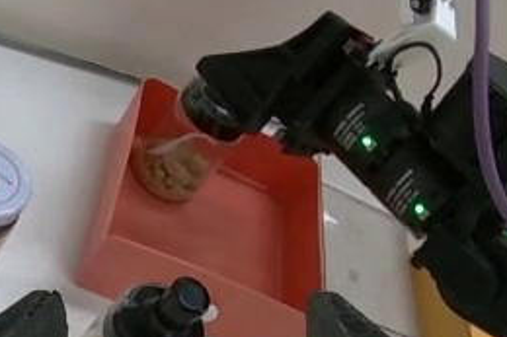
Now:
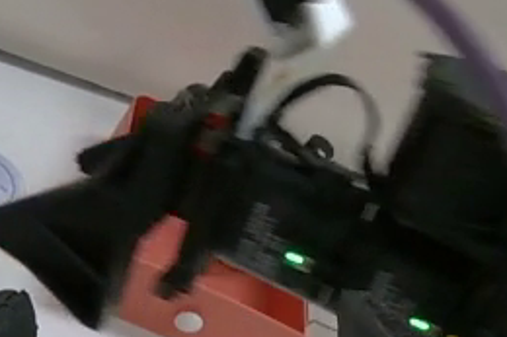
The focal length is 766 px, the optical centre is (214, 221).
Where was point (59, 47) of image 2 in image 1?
[64, 30]
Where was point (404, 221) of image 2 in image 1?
moved
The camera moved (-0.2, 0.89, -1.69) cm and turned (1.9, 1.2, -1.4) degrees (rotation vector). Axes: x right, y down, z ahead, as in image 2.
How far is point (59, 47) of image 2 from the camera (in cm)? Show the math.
Same point in image 1: (64, 30)
Lens distortion: small
Without the rotation = (64, 30) rotated by (-1.9, -1.2, 1.4) degrees = (53, 52)
Disparity in x = 53 - 59 = -6 px, too small to triangulate
Estimated depth ≈ 72.4 cm
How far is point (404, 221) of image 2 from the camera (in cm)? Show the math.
Same point in image 1: it moved, so can't triangulate
Estimated depth ≈ 29.1 cm
